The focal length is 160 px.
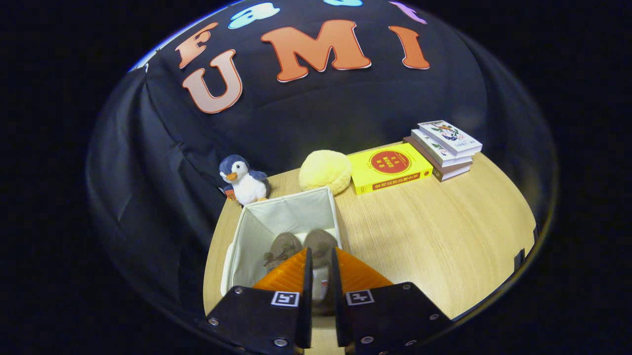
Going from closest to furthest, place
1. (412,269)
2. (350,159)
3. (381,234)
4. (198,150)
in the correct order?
(412,269), (381,234), (350,159), (198,150)

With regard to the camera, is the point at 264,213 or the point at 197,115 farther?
the point at 197,115

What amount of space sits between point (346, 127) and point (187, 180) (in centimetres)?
84.6

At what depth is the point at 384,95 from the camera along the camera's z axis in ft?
1.682

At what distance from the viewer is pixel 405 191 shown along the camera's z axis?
0.425 meters

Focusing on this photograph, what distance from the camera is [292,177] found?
0.614 meters

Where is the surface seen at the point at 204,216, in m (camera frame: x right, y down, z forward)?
(-0.651, 0.211, 0.720)

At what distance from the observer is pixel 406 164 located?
0.454 meters

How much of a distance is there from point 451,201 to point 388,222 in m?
0.208

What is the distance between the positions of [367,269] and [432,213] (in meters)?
0.349

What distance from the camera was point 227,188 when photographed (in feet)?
1.673

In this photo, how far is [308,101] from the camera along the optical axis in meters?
0.531

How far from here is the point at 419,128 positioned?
53.9 centimetres

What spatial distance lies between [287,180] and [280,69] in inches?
19.24

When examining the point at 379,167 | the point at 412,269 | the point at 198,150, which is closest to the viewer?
the point at 412,269

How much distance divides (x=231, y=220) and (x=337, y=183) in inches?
16.36

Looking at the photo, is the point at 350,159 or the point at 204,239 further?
the point at 204,239

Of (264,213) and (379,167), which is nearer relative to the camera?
(264,213)

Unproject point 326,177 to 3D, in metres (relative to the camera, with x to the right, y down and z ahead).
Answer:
(0.016, -0.018, 0.418)

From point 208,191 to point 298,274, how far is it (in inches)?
36.14

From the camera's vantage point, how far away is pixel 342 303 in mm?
62

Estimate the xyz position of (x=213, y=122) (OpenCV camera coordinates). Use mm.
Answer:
(-477, -317, 557)

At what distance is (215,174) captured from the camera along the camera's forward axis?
2.473 feet
